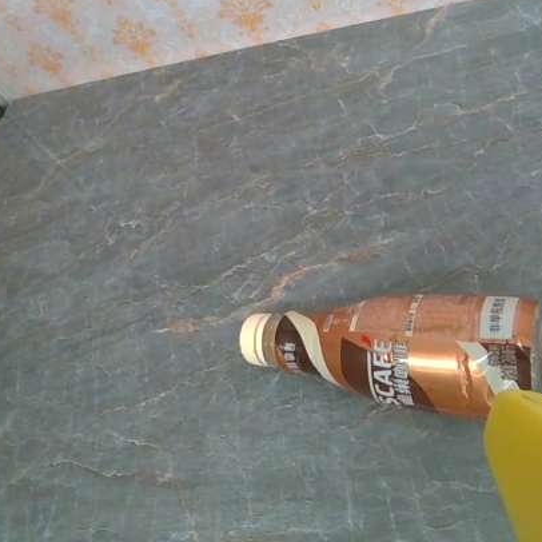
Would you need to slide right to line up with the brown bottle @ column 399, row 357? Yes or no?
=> yes
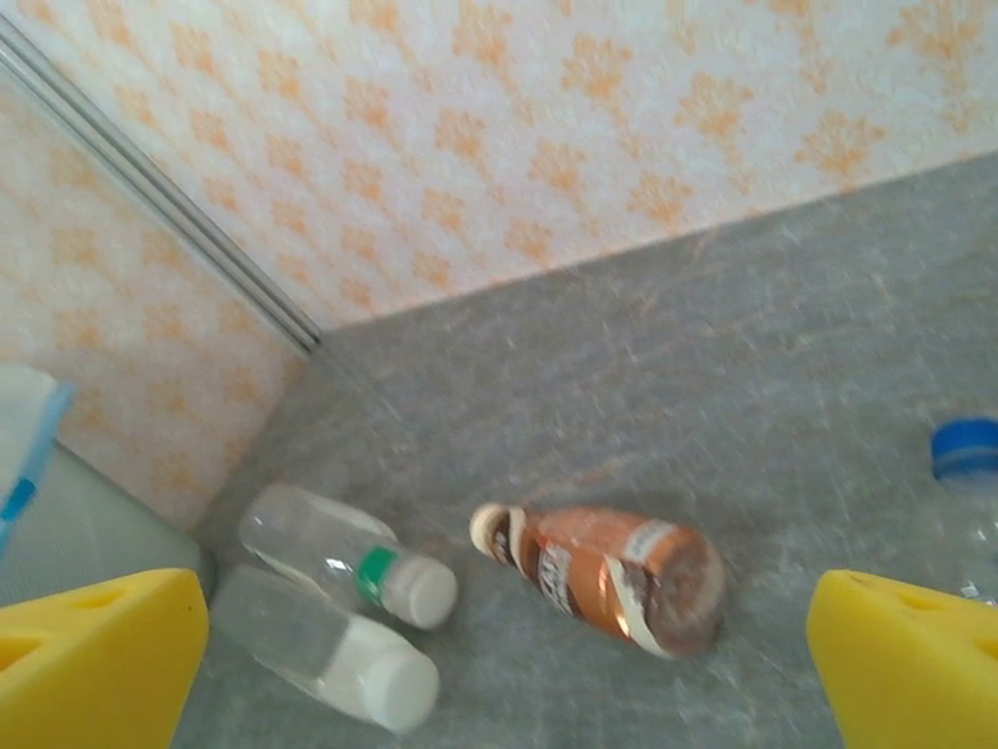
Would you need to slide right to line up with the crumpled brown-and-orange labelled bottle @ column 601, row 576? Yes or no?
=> yes
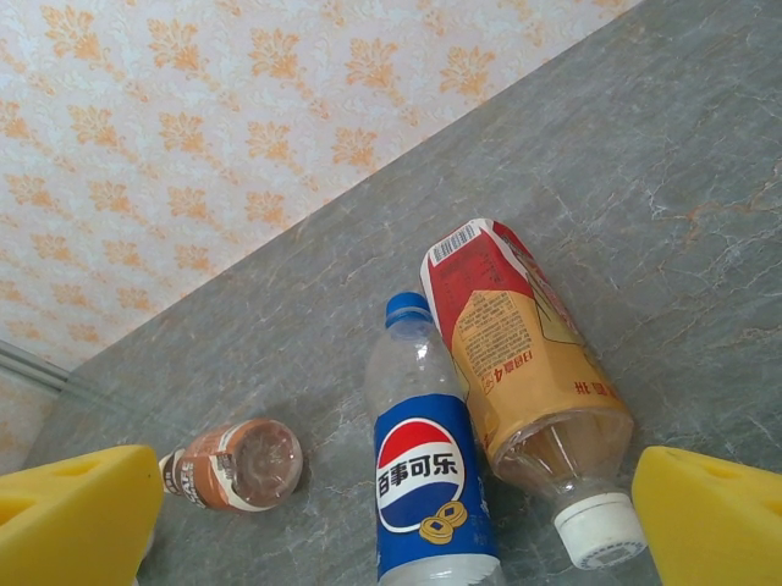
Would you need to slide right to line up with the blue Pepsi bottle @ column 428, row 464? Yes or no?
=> yes
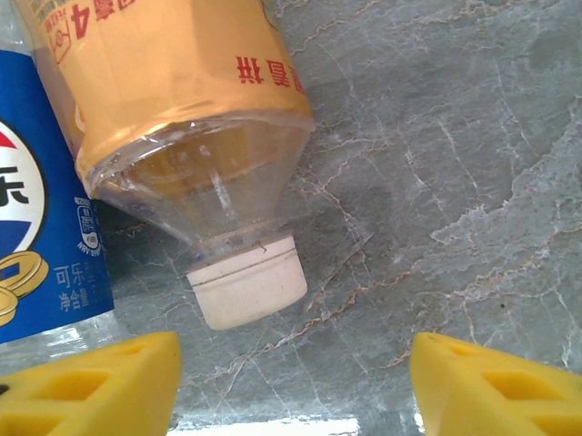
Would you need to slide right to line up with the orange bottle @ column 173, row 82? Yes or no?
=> no
